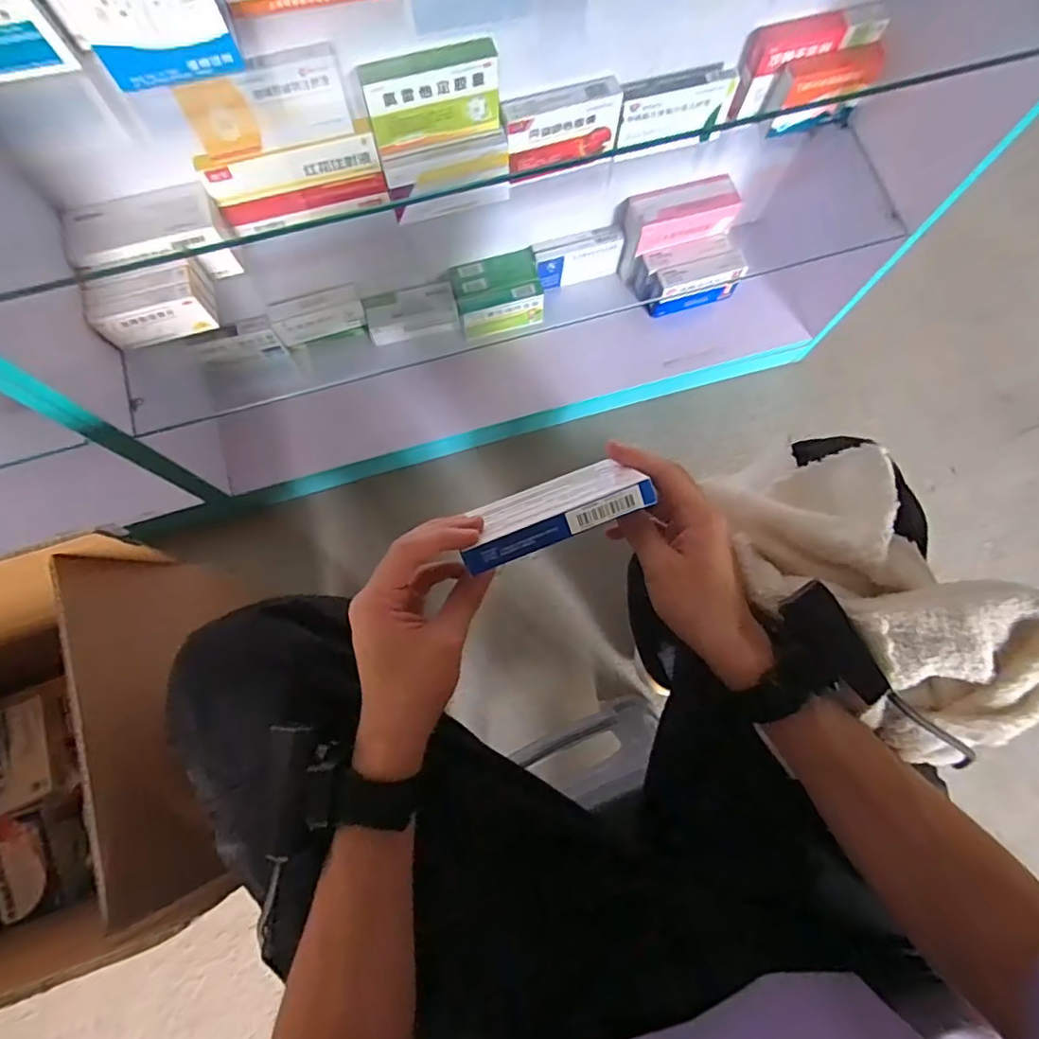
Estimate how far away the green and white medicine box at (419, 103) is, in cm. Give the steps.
Edge pixels: (366, 112), (499, 82)
Actual size ≈ 14.4 cm
Size in pixels = √((499 - 366)² + (112 - 82)²) = 136 px
Focal length ≈ 570 px
Distance from the camera = focal length · actual size / size in pixels = 570 · 14.4 / 136 = 60.4 cm
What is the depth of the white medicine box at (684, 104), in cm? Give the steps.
Edge pixels: (619, 122), (733, 96)
Actual size ≈ 14.6 cm
Size in pixels = √((733 - 619)² + (122 - 96)²) = 117 px
Distance from the camera = focal length · actual size / size in pixels = 570 · 14.6 / 117 = 71.1 cm
